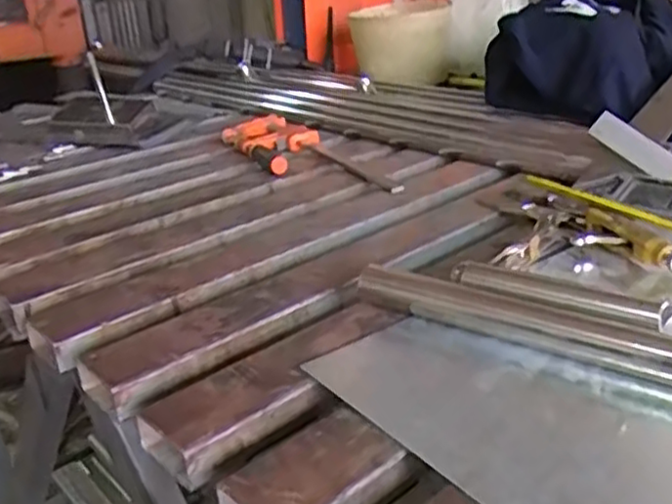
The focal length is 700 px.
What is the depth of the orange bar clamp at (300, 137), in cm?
77.6
